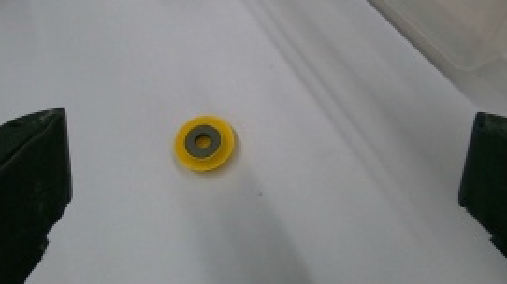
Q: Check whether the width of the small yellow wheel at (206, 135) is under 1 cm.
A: No.
